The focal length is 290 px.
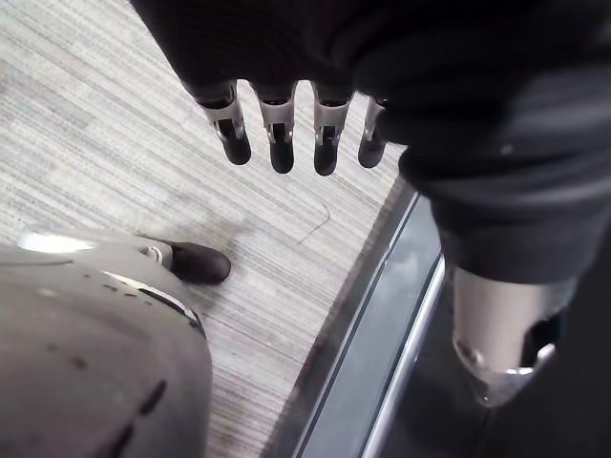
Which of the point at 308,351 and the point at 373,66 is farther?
the point at 308,351

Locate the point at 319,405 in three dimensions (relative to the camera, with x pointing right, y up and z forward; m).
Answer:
(0.009, -0.277, 0.478)

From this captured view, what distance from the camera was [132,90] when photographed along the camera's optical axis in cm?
54.7

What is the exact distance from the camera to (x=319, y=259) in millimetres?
630

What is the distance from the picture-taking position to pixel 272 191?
0.611 metres

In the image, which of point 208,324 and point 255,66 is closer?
point 255,66

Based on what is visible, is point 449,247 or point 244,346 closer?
point 449,247

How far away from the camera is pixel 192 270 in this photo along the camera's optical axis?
51.8cm

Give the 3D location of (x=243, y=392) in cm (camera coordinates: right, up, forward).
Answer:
(-13.5, -30.1, 56.1)

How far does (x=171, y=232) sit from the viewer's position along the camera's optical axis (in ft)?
1.800

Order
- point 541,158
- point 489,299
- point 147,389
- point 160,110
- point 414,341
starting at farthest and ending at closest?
point 160,110
point 414,341
point 147,389
point 489,299
point 541,158

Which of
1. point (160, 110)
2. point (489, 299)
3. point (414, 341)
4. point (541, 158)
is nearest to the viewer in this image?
point (541, 158)

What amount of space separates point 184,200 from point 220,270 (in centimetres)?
15.3

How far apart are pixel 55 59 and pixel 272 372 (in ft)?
2.315

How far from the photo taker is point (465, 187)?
0.062 m

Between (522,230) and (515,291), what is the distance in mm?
19

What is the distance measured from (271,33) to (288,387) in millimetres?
626

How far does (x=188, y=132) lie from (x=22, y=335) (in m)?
0.554

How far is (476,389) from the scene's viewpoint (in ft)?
0.327

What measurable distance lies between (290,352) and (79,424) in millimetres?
540

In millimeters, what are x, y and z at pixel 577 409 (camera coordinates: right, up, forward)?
(396, -260, 429)

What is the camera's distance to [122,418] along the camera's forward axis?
101 mm

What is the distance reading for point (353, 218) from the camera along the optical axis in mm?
662
